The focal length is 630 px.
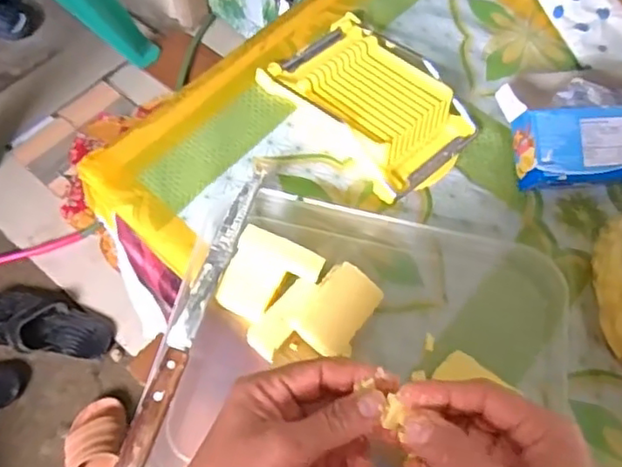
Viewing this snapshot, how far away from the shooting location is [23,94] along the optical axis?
153.3 cm

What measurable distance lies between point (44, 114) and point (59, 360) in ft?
2.011

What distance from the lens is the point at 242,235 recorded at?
0.515 meters

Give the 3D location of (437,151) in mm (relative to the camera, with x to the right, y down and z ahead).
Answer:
(121, -78, 589)

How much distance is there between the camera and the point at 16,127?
1502 millimetres

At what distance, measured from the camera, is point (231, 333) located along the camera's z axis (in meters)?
0.530

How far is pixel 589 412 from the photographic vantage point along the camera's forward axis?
0.484 metres

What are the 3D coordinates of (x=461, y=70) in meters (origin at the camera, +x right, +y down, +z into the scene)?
(0.157, -0.171, 0.643)

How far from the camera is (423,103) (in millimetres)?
575

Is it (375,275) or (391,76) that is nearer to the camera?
(375,275)

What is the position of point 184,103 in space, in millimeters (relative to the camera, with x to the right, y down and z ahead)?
(-121, -125, 608)

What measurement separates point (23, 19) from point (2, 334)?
82.6 centimetres

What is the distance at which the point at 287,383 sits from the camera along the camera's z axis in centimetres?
34.3

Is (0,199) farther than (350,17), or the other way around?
(0,199)

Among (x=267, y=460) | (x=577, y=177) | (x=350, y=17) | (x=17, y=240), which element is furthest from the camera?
(x=17, y=240)

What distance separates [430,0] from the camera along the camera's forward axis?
0.686m

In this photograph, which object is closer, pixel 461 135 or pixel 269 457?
pixel 269 457

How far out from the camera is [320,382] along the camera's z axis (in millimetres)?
346

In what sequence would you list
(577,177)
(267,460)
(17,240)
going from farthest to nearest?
1. (17,240)
2. (577,177)
3. (267,460)

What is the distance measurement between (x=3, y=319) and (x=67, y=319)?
11.6 centimetres

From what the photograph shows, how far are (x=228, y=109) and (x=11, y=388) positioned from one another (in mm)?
911

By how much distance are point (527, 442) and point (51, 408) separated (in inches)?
43.43

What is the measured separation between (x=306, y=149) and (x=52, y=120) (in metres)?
1.125
